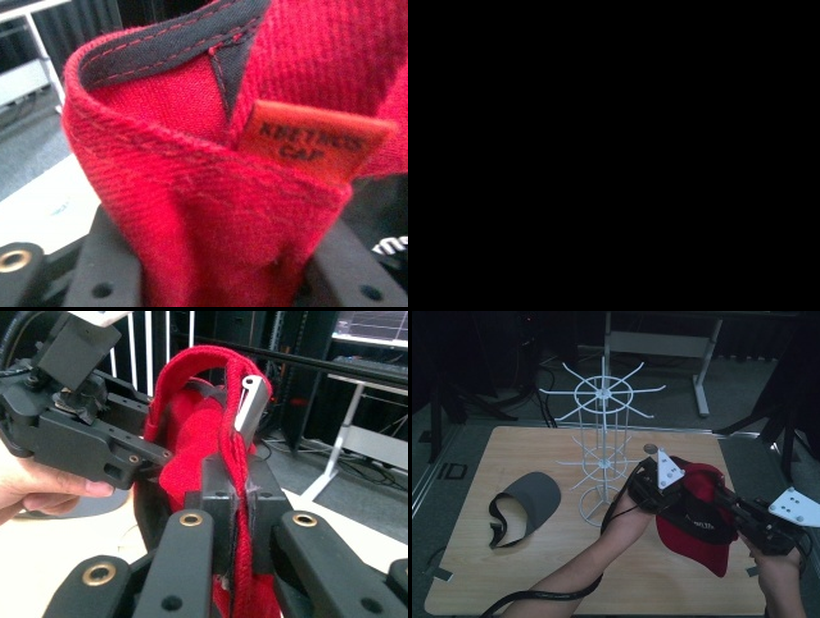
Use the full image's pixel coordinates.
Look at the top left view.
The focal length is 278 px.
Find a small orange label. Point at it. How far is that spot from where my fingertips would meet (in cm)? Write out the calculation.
Where the fingertips would meet: pixel (195, 172), depth ≈ 11.4 cm
Small orange label: pixel (310, 137), depth ≈ 5.0 cm
Forward = object depth - fingertip depth = 5.0 - 11.4 = -6.4 cm
Right of the fingertips ≈ 1.5 cm
Down from the fingertips ≈ -1.0 cm
Total distance = √(forward² + right² + down²) = √((-6.4)² + 1.5² + (-1.0)²) = 6.6 cm
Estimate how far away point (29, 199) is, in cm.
46.7
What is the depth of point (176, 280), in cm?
6.9
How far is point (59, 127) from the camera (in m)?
1.757
